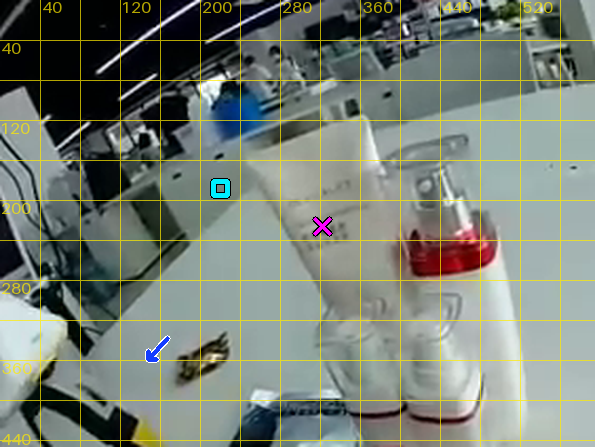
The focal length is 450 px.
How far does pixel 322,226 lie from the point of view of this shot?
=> 0.7 ft
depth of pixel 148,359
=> 1.6 ft
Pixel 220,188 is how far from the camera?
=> 9.6 ft
